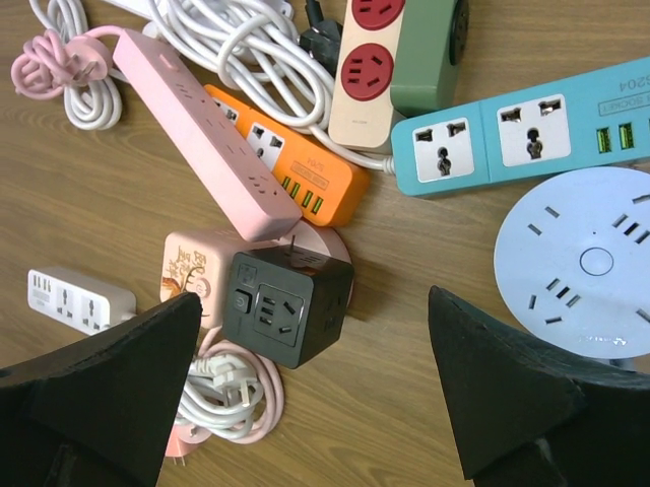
Would a hand coming straight in from the left edge of the frame pass the white power strip near (88, 304)'s horizontal position before reaching the pink power strip near (260, 210)'s?
yes

Suppose I flip the picture like a mirror. Where does the white power strip near (88, 304) land relative to the pink power strip near (260, 210): left or right?
right

Suppose a person claims the white power strip near (88, 304) is closer to the lens than the pink power strip near (260, 210). Is that person right or wrong?
wrong

